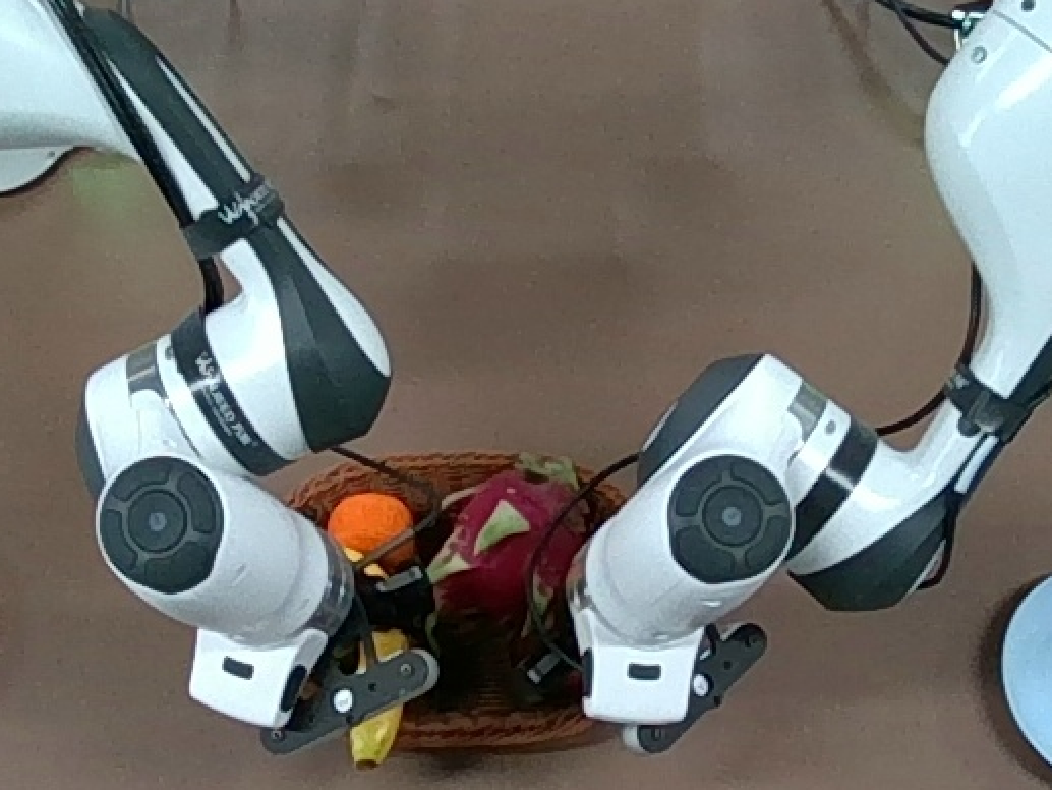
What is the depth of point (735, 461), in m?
0.72
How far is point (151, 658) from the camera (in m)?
1.12
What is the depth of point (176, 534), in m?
0.69
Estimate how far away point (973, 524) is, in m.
1.16
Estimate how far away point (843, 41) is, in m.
1.34
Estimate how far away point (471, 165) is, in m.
1.29
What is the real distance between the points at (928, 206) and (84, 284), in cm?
80.0
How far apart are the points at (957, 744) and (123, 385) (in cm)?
70.8
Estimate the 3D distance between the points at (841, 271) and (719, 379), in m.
0.55
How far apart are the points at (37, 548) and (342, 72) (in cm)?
56.3
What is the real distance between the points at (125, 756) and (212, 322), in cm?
48.5
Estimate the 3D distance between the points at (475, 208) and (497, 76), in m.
0.16
